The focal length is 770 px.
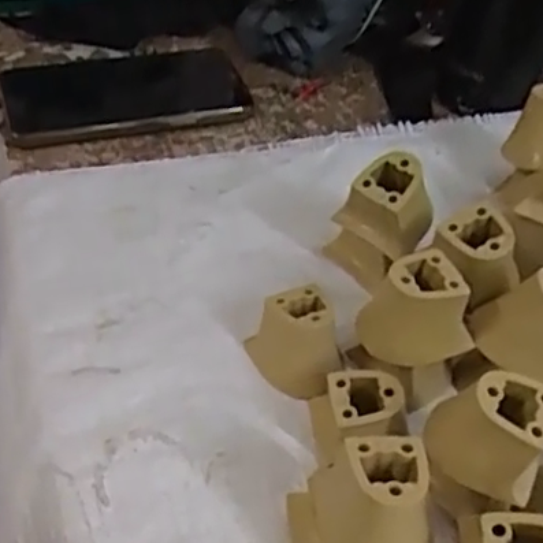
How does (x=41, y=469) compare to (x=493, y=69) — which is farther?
(x=493, y=69)

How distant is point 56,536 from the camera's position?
0.317m

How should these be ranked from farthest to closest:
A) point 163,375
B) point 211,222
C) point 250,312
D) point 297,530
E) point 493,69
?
point 493,69
point 211,222
point 250,312
point 163,375
point 297,530

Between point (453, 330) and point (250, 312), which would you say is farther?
point (250, 312)

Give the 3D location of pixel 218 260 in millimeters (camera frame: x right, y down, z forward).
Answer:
(-31, -6, 438)

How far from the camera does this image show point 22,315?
390mm

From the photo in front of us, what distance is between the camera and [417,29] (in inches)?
24.74

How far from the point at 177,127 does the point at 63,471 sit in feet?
0.853

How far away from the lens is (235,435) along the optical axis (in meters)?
0.359

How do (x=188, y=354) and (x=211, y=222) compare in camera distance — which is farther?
(x=211, y=222)

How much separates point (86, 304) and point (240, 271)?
8.9 centimetres

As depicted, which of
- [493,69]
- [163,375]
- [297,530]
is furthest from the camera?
[493,69]

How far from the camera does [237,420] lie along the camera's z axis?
366 millimetres

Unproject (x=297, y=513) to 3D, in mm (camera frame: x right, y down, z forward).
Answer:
(11, 107, 340)

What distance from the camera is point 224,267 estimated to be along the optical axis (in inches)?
17.12

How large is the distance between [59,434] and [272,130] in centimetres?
27.5

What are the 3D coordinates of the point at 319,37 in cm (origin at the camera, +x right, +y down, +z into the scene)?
(3.1, -16.3, 56.6)

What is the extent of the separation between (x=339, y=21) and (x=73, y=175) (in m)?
0.219

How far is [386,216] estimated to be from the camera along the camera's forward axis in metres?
0.400

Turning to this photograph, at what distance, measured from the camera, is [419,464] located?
290 mm

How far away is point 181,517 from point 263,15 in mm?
367

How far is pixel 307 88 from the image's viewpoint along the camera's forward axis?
57.1 centimetres
